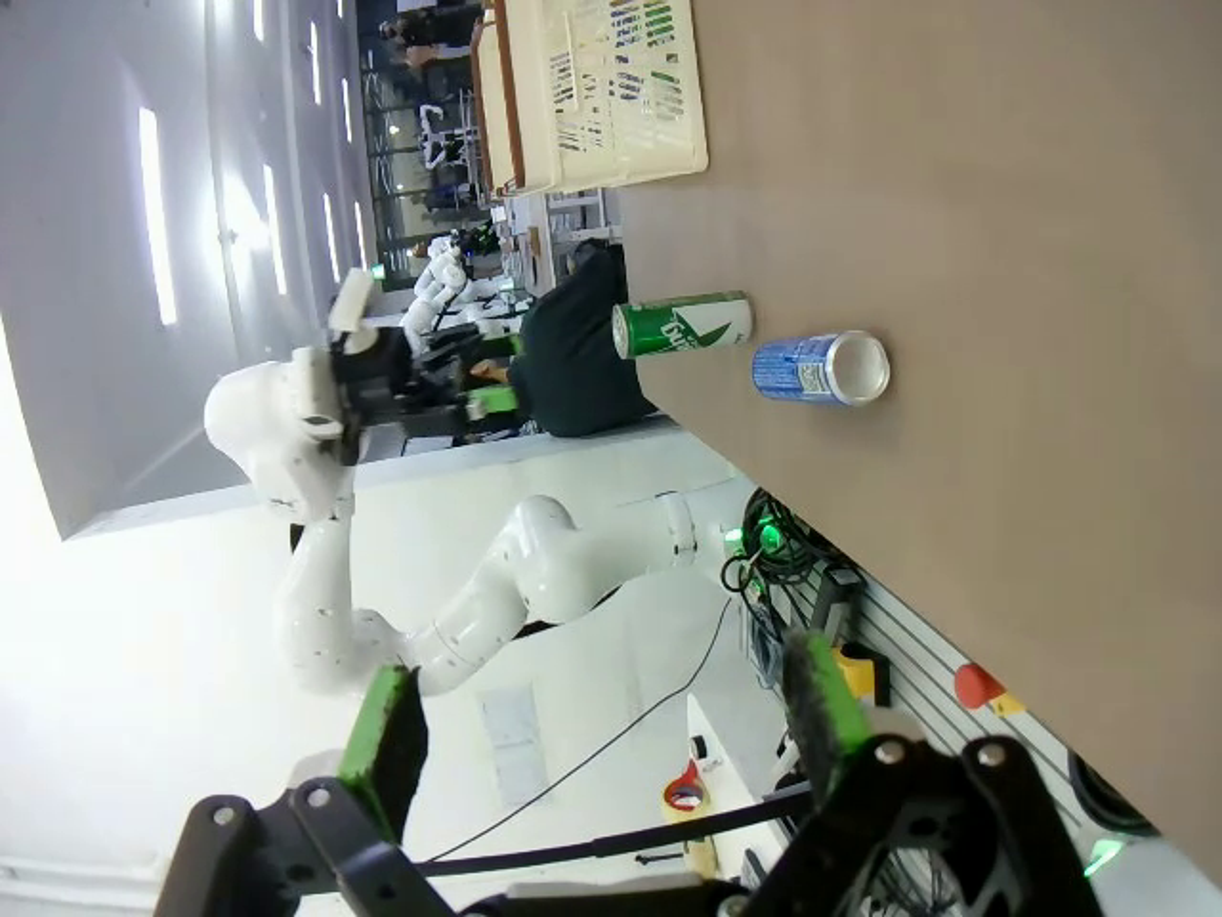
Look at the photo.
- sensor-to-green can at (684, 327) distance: 64.0cm.
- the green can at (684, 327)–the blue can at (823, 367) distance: 21.3cm.
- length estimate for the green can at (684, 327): 14.0cm.
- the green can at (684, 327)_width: 5.0cm.
